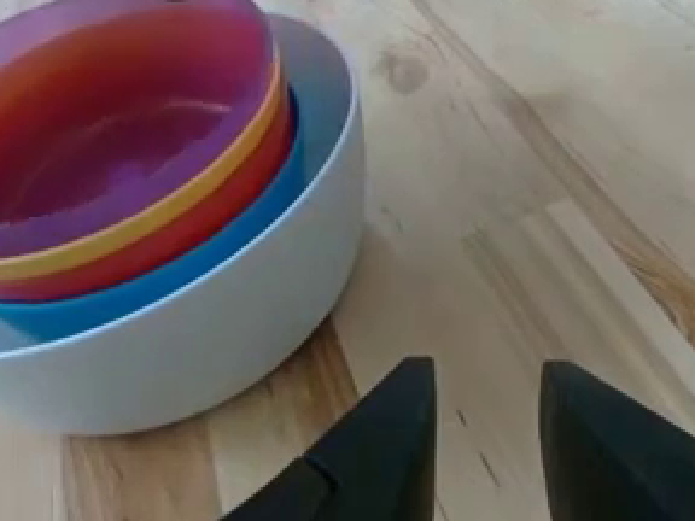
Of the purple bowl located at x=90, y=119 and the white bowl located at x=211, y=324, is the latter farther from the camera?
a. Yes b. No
b
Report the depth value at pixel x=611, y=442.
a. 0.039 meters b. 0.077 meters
b
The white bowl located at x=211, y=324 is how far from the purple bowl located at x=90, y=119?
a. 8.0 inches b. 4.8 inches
b
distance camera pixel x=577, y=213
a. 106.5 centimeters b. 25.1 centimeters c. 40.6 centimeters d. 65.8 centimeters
b
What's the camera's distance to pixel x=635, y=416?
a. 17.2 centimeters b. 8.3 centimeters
b
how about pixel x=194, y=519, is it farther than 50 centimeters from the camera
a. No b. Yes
a
